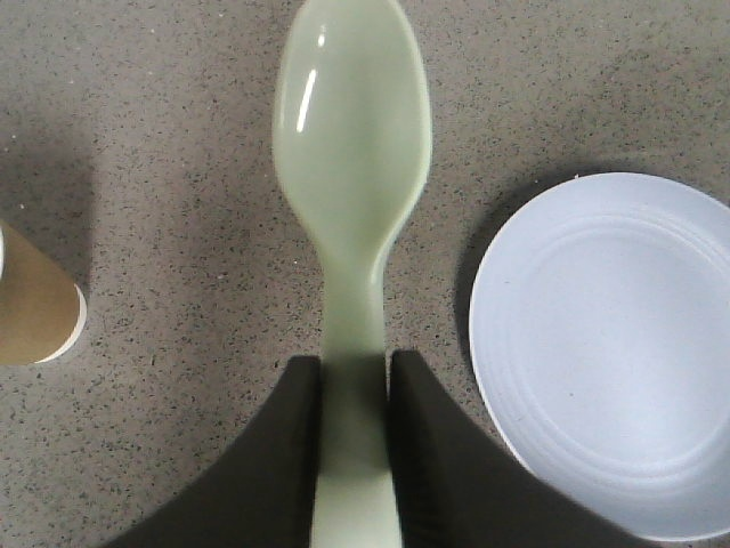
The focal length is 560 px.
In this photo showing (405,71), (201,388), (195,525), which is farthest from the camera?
(201,388)

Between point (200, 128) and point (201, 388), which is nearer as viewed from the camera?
point (201, 388)

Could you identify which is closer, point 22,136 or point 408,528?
point 408,528

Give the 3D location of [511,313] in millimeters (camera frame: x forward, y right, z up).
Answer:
(363, 102, -40)

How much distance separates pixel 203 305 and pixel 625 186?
0.290 metres

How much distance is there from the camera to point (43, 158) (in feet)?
1.282

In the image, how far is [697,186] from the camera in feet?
1.359

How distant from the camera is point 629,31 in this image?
1.484 feet

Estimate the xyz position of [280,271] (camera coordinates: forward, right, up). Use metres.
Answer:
(0.376, -0.048, -0.014)

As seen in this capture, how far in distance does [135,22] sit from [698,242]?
433 mm

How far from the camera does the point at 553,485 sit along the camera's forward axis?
326 mm

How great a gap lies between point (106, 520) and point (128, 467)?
29mm

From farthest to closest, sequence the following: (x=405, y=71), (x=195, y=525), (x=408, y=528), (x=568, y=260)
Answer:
(x=568, y=260) → (x=405, y=71) → (x=408, y=528) → (x=195, y=525)

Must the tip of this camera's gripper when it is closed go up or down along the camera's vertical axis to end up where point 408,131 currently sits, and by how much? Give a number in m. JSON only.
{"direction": "up", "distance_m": 0.056}

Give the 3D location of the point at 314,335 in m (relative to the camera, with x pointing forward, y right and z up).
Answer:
(0.364, -0.025, -0.055)

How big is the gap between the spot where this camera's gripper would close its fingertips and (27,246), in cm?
23.7

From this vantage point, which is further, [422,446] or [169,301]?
[169,301]

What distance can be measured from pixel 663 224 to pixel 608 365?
107 millimetres

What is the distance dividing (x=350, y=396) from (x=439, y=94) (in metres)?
0.353

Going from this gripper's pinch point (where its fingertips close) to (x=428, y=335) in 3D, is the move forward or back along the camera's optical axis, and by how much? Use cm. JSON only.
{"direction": "forward", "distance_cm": 24.7}

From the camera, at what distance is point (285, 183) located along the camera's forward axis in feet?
0.421

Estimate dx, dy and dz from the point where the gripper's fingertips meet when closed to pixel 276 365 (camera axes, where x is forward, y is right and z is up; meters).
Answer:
(0.238, -0.048, -0.043)

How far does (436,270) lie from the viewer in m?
0.381

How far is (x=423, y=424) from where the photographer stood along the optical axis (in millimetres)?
87

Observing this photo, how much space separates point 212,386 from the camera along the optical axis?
1.153 feet

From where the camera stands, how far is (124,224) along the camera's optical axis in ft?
1.245

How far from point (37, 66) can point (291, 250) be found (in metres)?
0.232
